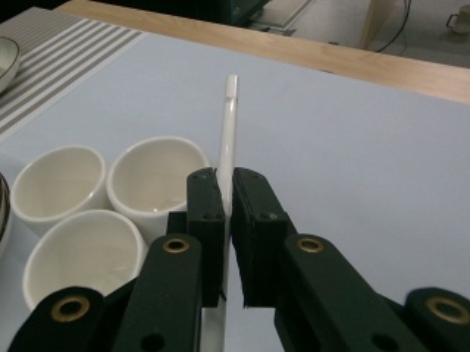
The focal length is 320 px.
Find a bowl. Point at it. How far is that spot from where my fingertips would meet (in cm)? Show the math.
Where the fingertips would meet: pixel (222, 194), depth ≈ 11.2 cm
Bowl: pixel (88, 253), depth ≈ 19.5 cm
Forward = object depth − fingertip depth = 19.5 − 11.2 = 8.3 cm
Right of the fingertips ≈ -7.5 cm
Down from the fingertips ≈ 4.1 cm
Straight-line distance = √(forward² + right² + down²) = √(8.3² + (-7.5)² + 4.1²) = 11.9 cm
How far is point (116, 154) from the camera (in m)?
0.306
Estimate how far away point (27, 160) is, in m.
0.318
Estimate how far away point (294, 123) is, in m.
0.300
